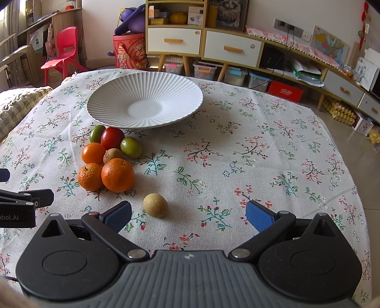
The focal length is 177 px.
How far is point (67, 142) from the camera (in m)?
0.246
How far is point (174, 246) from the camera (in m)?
0.161
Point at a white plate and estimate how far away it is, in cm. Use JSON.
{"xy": [104, 99], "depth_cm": 28.9}
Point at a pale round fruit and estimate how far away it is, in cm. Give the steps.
Pixel: (155, 205)
Edge pixels: (145, 195), (165, 215)
Size in pixels = √((165 − 145)² + (215 − 195)²) = 28 px
Physical size ≈ 2.8 cm
Distance = focal length × physical size / size in pixels = 177 × 2.8 / 28 = 17.7 cm
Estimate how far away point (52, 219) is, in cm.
6.7
